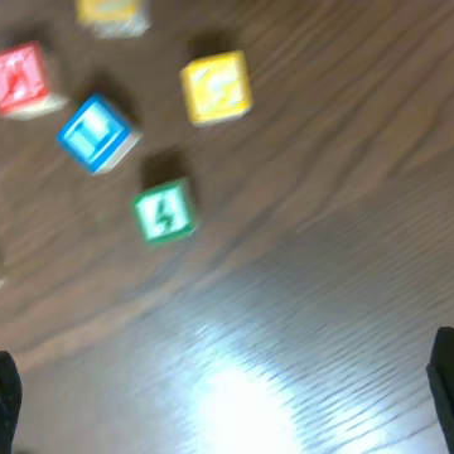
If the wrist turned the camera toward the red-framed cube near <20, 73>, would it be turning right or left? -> Left
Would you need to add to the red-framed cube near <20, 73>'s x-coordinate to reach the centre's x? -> Yes
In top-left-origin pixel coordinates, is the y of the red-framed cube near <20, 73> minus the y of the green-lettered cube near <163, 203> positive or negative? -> Negative
